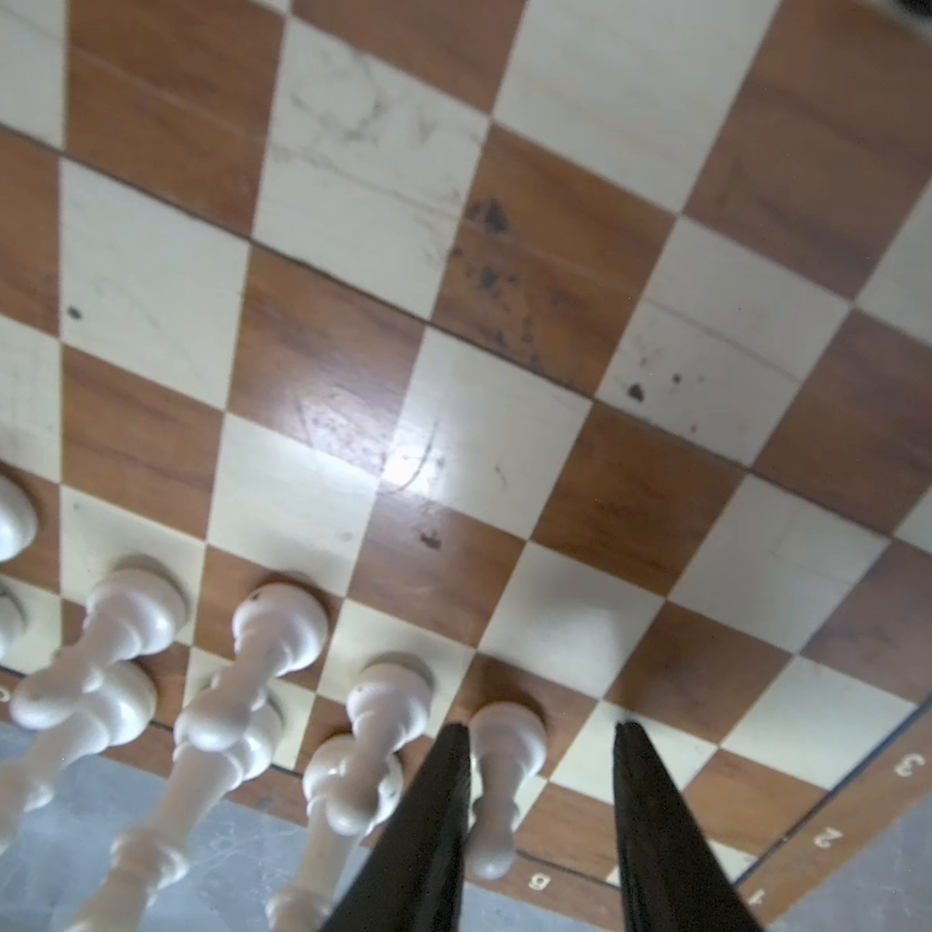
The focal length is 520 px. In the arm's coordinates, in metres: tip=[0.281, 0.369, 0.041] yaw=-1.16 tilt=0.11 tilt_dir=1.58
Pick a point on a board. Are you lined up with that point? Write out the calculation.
Board: at (618, 501)
Where the gripper would land: (537, 735)
Offset right in the picture ≈ 0.012 m
Offset up in the picture ≈ 0.044 m
Picture right, in the arm's axes = (cos(yaw), sin(yaw)) = (cos(-1.16), sin(-1.16)) = (0.399, -0.917)
Picture up, in the arm's axes = (-sin(yaw), cos(yaw)) = (0.917, 0.399)
Move = offset right × picture right + offset up × picture up = 0.012 × (0.399, -0.917) + 0.044 × (0.917, 0.399) = (0.045, 0.007) m
Target = tip + move = (0.281, 0.369) + (0.045, 0.007) = (0.326, 0.376) m
Distance to move = √(0.045² + 0.007²) = 0.046 m
Lined up (within 0.02 m)? 0.046 ≥ 0.02, so no
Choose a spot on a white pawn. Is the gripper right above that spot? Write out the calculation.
White pawn: at (499, 800)
Where the gripper would land: (537, 735)
Offset right in the picture ≈ -0.006 m
Offset up in the picture ≈ -0.003 m
Picture right, in the arm's axes = (cos(yaw), sin(yaw)) = (cos(-1.16), sin(-1.16)) = (0.399, -0.917)
Picture up, in the arm's axes = (-sin(yaw), cos(yaw)) = (0.917, 0.399)
Move = offset right × picture right + offset up × picture up = -0.006 × (0.399, -0.917) + (-0.003) × (0.917, 0.399) = (-0.005, 0.004) m
Target = tip + move = (0.281, 0.369) + (-0.005, 0.004) = (0.276, 0.373) m
Distance to move = √((-0.005)² + 0.004²) = 0.006 m
Lined up (within 0.02 m)? 0.006 < 0.02, so yes
